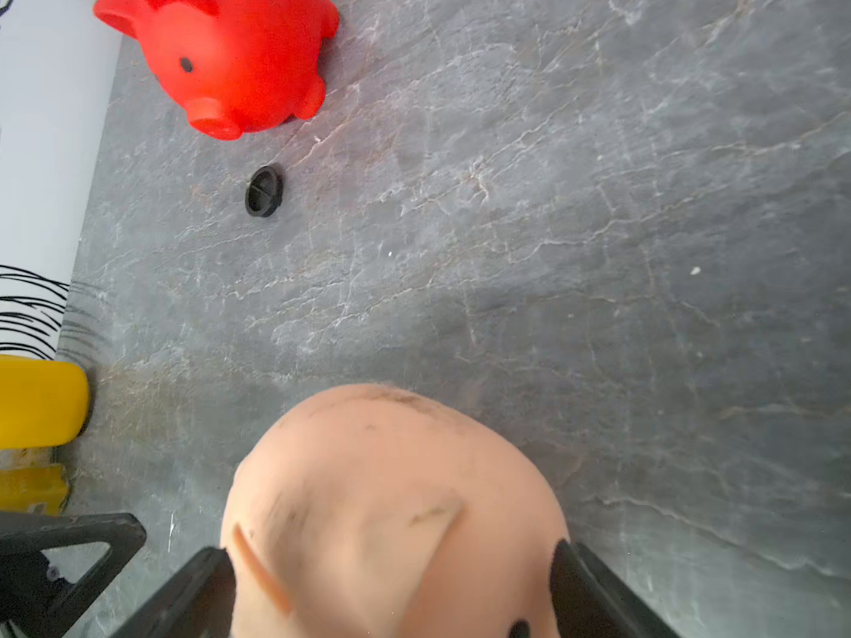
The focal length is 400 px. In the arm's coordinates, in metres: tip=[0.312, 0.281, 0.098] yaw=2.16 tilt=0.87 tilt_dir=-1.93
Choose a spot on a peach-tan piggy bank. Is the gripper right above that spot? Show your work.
Peach-tan piggy bank: pixel (393, 533)
Where the gripper would land: (412, 568)
Gap right in the image ≈ -0.004 m
Gap up in the image ≈ 0.007 m
Image right, in the arm's axes = (cos(yaw), sin(yaw)) = (cos(2.16), sin(2.16)) = (-0.556, 0.831)
Image up, in the arm's axes = (-sin(yaw), cos(yaw)) = (-0.831, -0.556)
Move = gap right × image right + gap up × image up = -0.004 × (-0.556, 0.831) + 0.007 × (-0.831, -0.556) = (-0.004, -0.007) m
Goal = tip + move = (0.312, 0.281) + (-0.004, -0.007) = (0.308, 0.274) m
Length of the move = √((-0.004)² + (-0.007)²) = 0.008 m
Lined up (within 0.02 m)? 0.008 < 0.02, so yes
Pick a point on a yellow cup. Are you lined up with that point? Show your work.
Yellow cup: pixel (14, 403)
Where the gripper would land: (412, 568)
Gap right in the image ≈ -0.436 m
Gap up in the image ≈ 0.047 m
Image right, in the arm's axes = (cos(yaw), sin(yaw)) = (cos(2.16), sin(2.16)) = (-0.556, 0.831)
Image up, in the arm's axes = (-sin(yaw), cos(yaw)) = (-0.831, -0.556)
Move = gap right × image right + gap up × image up = -0.436 × (-0.556, 0.831) + 0.047 × (-0.831, -0.556) = (0.203, -0.388) m
Goal = tip + move = (0.312, 0.281) + (0.203, -0.388) = (0.515, -0.107) m
Length of the move = √(0.203² + (-0.388)²) = 0.438 m
Lined up (within 0.02 m)? 0.438 ≥ 0.02, so no
